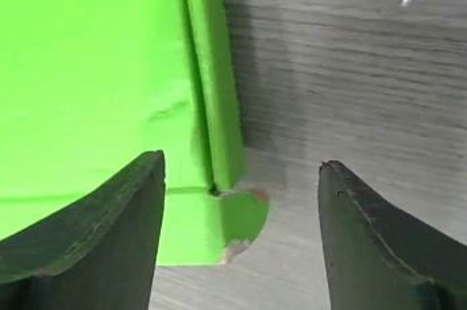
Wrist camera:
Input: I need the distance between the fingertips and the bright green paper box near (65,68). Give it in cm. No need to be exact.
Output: It measures 7 cm.
